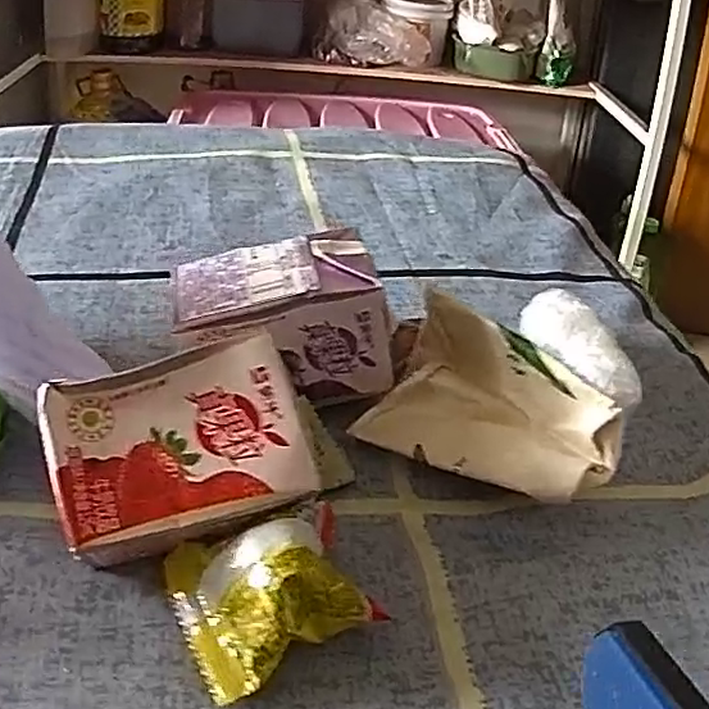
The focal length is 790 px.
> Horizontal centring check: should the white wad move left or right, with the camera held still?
left
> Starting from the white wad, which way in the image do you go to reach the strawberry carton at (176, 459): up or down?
down
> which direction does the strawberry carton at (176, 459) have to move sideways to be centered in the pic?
right
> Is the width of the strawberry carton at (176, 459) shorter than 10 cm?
yes
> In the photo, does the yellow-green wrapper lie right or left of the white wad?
left
